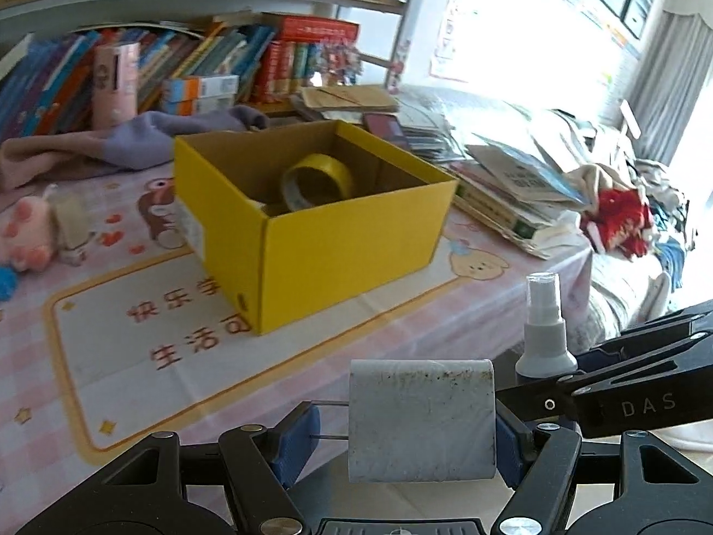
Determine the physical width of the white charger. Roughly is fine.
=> 5 cm
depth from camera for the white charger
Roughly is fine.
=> 12 cm
